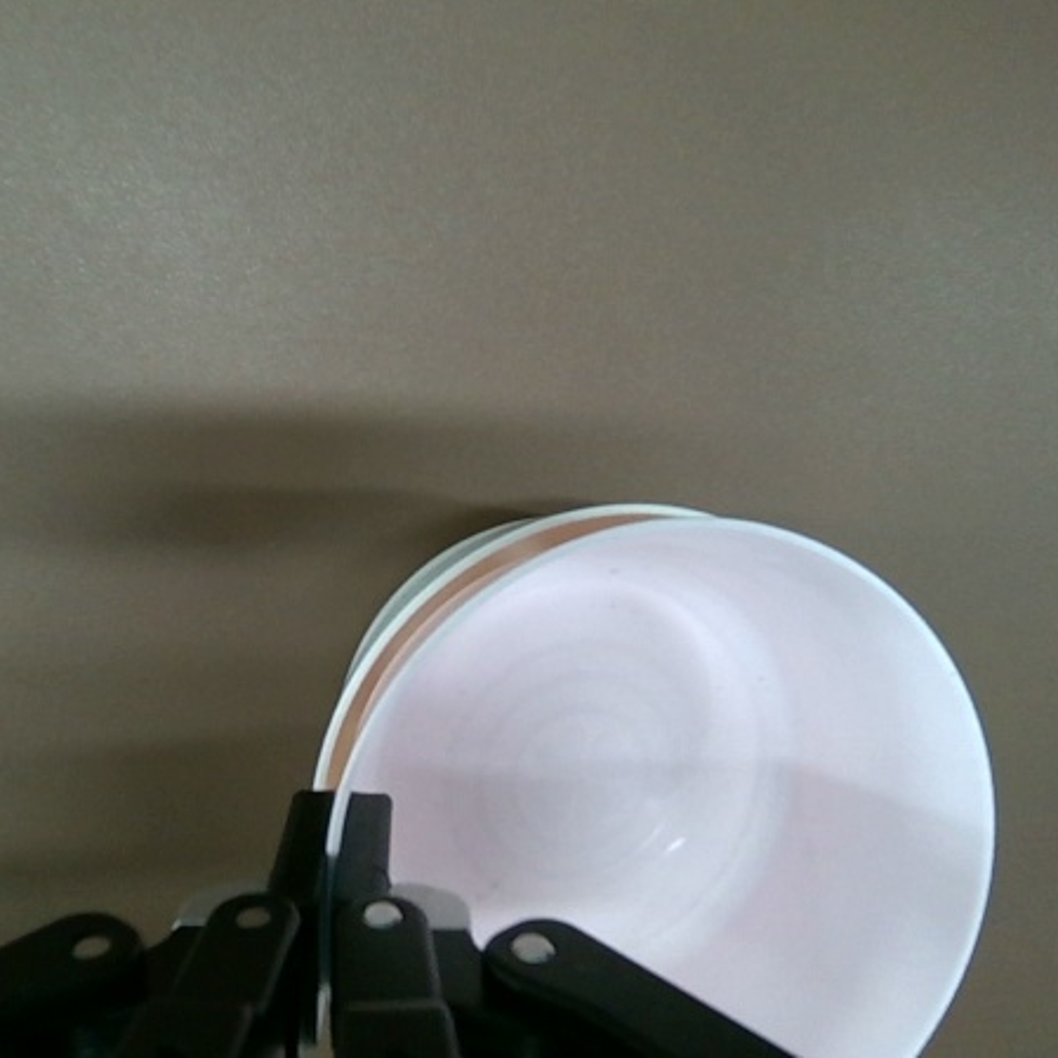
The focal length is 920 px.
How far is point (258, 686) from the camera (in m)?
0.208
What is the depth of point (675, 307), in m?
0.210
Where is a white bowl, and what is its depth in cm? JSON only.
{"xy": [675, 734], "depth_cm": 19.8}
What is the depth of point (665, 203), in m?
0.205
